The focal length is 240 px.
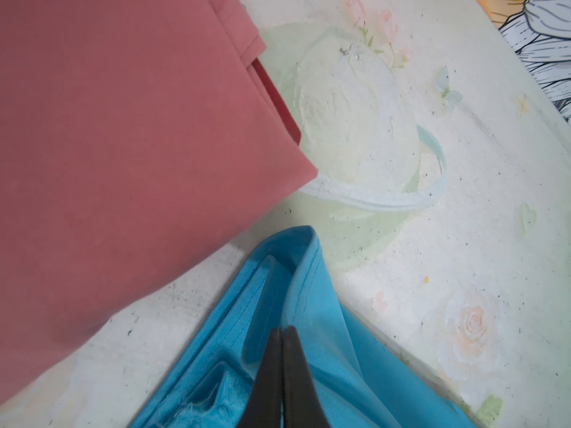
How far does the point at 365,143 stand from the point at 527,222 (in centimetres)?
26.6

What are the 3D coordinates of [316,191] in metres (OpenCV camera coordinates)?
(0.024, -0.017, 0.194)

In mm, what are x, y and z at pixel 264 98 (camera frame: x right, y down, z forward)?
(-11, -54, 119)

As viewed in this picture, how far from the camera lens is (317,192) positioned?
0.636ft

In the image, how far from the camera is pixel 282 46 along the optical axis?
184 mm

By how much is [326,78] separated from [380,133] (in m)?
0.07

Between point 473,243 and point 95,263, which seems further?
point 473,243

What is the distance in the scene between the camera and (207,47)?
4.25 inches

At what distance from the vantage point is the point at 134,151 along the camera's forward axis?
0.10 m

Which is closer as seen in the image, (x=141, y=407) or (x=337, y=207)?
(x=141, y=407)

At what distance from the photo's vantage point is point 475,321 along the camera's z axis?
10.46 inches

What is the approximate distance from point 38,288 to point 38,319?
12 mm

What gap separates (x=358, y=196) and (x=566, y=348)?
392 mm

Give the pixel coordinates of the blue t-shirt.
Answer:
(324,292)

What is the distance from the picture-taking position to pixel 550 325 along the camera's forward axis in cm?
32.3

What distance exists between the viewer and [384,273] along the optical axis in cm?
21.9

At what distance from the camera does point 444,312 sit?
248mm

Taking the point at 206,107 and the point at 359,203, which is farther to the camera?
the point at 359,203
